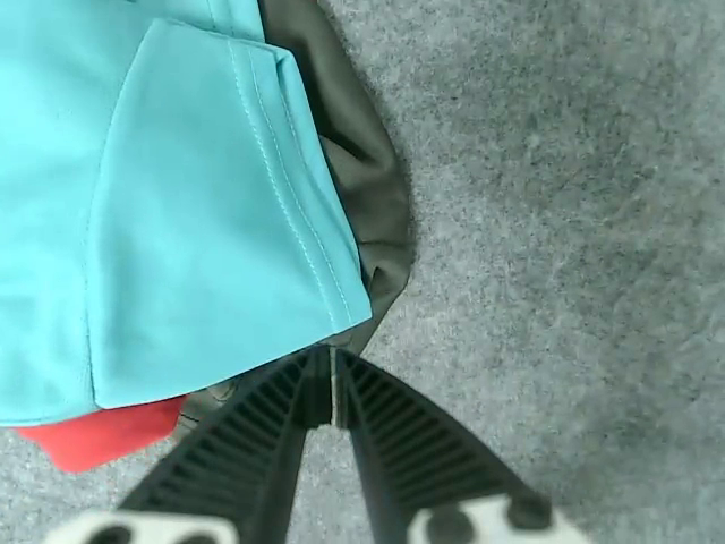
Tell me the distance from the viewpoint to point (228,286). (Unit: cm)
17.8
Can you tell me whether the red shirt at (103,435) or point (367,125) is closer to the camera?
red shirt at (103,435)
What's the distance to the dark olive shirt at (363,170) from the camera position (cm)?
21.1
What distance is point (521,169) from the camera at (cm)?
22.5
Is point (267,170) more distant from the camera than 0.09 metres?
yes
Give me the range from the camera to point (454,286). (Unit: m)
0.237
